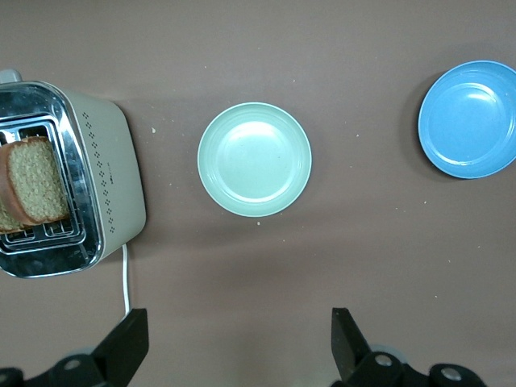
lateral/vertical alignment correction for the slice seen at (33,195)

Left by 26.2 centimetres, up by 4.6 centimetres.

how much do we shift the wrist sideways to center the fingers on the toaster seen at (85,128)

Left by 22.0 centimetres.

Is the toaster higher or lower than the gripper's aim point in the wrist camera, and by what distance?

Up by 13.0 centimetres.

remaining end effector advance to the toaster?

Approx. 25.2 centimetres.

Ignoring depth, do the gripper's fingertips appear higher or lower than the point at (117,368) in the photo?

Higher.

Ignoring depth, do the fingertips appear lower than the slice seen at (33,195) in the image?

Yes.

